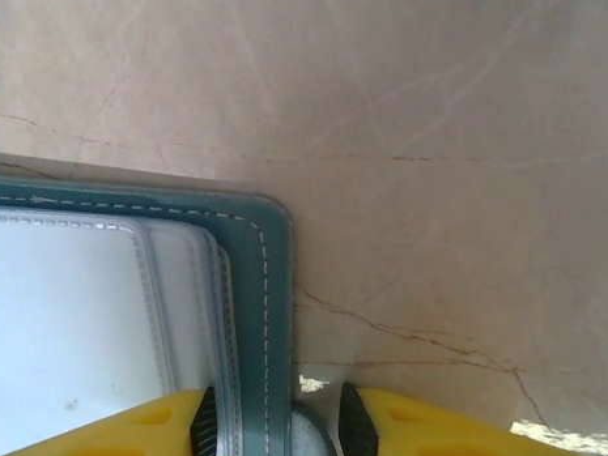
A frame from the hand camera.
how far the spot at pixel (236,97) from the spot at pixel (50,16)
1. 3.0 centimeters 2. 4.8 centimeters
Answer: 1
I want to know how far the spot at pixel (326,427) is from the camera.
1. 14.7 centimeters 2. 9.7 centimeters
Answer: 2
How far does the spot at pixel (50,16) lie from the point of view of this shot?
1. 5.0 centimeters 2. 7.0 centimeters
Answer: 2
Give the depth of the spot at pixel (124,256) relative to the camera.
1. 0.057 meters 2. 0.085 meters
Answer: 2
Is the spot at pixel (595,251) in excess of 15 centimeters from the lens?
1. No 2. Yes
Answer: 1
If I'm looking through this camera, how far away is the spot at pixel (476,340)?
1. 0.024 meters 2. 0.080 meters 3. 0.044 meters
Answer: 2
